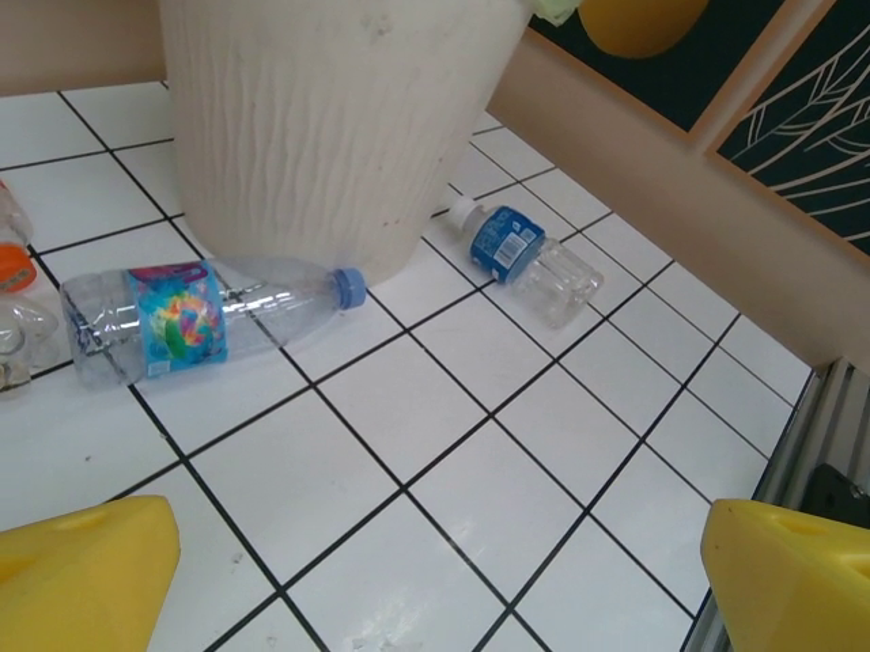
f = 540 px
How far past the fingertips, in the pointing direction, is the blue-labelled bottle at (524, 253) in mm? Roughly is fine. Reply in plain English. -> 404 millimetres forward.
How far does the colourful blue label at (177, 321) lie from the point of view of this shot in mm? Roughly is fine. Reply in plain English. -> The camera is 318 millimetres from the colourful blue label at (177, 321).
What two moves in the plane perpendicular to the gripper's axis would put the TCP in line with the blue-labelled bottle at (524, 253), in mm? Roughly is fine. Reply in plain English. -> The in-plane displacement from the gripper axis to the blue-labelled bottle at (524, 253) amounts to 80 millimetres to the right and 85 millimetres down.
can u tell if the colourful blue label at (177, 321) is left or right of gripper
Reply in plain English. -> Pretty sure it's left.
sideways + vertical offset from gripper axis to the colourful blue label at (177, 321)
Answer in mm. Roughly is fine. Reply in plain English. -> The in-plane displacement from the gripper axis to the colourful blue label at (177, 321) amounts to 154 millimetres to the left and 65 millimetres down.
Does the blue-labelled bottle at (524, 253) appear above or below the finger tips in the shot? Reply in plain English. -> In the shot, the blue-labelled bottle at (524, 253) is above the finger tips.
